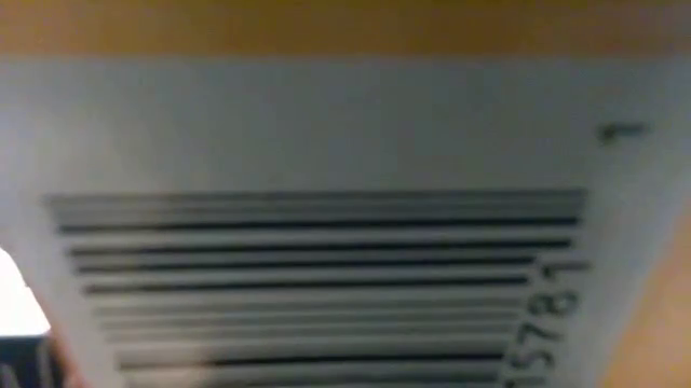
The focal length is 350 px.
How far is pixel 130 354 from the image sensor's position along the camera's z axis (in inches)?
1.38
